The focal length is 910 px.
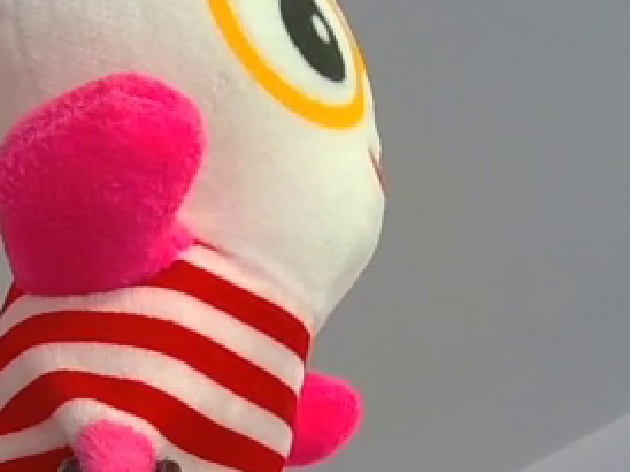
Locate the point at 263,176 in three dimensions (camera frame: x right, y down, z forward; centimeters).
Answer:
(-1.0, -1.0, 16.7)

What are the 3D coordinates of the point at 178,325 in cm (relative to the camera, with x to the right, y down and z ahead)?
(-2.3, 1.5, 15.0)

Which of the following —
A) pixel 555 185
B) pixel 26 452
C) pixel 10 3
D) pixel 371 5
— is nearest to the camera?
pixel 26 452

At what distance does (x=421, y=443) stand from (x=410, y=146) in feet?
1.245

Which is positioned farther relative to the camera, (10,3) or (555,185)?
(555,185)

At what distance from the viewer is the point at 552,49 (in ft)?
1.855

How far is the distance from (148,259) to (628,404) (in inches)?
33.90

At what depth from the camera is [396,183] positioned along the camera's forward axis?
0.604m

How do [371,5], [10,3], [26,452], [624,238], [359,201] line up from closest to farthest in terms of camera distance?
[26,452]
[10,3]
[359,201]
[371,5]
[624,238]

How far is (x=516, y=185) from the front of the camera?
25.27 inches

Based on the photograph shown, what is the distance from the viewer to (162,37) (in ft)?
0.522

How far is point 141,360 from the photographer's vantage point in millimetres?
144

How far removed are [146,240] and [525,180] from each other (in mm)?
522

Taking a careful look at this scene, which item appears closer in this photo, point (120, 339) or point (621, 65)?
point (120, 339)

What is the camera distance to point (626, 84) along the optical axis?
0.604 metres

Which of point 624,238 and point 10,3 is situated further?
point 624,238

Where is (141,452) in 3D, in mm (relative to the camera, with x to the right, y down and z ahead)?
(-26, 32, 132)

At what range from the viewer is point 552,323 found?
2.553ft

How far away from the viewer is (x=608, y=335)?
32.23 inches

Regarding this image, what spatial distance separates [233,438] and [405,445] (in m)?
0.733

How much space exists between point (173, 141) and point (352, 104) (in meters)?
0.056

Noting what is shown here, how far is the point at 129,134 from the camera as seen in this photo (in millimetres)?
136

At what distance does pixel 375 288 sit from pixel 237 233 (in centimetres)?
51.9
